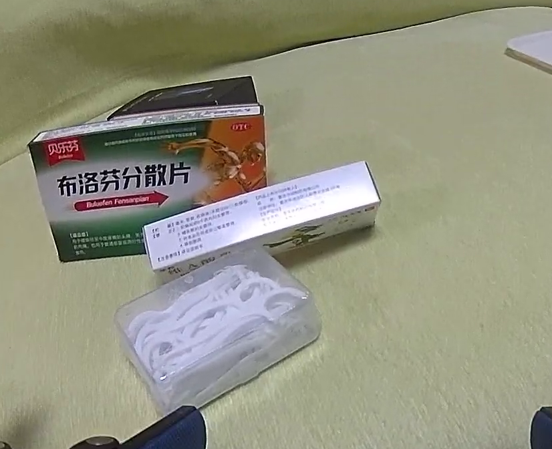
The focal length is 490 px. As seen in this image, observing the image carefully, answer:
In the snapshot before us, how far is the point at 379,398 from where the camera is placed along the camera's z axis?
0.196 meters

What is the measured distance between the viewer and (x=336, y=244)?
10.84 inches

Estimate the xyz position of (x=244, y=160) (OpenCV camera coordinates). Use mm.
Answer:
(-19, -38, 290)

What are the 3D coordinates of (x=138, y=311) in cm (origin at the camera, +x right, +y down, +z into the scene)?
(-6.7, 4.0, 23.1)

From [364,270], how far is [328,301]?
26 mm

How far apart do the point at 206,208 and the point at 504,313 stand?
0.527 feet

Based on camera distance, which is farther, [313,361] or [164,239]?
[164,239]

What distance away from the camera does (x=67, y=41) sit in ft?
1.876

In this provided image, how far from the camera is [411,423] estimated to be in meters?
0.183

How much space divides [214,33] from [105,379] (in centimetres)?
52.1

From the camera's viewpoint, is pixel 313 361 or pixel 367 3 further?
pixel 367 3

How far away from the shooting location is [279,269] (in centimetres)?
24.1

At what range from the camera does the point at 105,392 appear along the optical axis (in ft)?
0.736

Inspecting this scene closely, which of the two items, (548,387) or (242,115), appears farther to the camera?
(242,115)

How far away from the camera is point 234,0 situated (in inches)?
24.17

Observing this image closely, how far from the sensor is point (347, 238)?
278 millimetres

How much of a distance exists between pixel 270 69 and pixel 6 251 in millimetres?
361

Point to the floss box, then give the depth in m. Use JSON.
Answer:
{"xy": [219, 323], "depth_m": 0.220}
